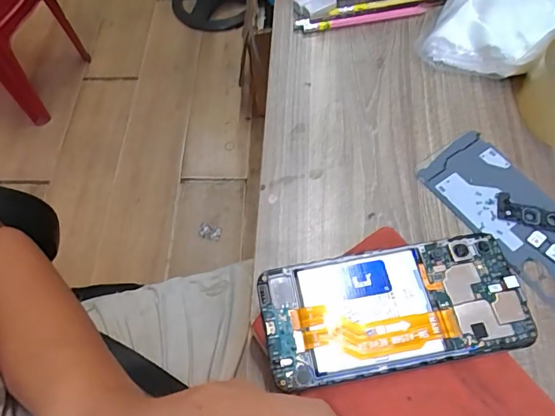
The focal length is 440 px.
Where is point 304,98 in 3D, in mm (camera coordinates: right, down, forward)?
(25, -100, 404)

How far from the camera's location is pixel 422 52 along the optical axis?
0.418m

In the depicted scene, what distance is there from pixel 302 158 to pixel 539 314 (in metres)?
0.208

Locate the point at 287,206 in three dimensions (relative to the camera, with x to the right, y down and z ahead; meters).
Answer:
(0.008, -0.001, 0.356)

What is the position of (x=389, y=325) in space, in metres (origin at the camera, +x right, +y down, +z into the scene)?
(0.065, 0.069, 0.260)

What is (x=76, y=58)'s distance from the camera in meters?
1.425

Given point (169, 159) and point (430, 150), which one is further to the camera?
point (169, 159)

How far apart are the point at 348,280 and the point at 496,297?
0.088 m

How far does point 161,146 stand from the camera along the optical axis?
1273 millimetres

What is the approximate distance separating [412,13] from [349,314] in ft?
1.092

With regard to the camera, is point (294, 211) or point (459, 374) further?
point (294, 211)

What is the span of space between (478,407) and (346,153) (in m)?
0.211

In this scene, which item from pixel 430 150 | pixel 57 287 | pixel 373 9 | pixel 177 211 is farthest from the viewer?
pixel 177 211

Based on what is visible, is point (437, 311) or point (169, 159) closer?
point (437, 311)

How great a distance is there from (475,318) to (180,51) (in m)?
1.397

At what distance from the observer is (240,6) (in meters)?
1.490

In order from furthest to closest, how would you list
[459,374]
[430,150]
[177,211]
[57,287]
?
[177,211]
[430,150]
[57,287]
[459,374]

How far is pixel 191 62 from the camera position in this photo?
1420 millimetres

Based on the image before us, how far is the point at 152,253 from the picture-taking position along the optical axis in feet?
3.662

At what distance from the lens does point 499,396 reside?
0.248 m

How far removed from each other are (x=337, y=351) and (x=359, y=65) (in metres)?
0.281

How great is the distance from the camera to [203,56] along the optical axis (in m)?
1.491

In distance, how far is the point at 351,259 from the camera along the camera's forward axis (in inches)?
11.14
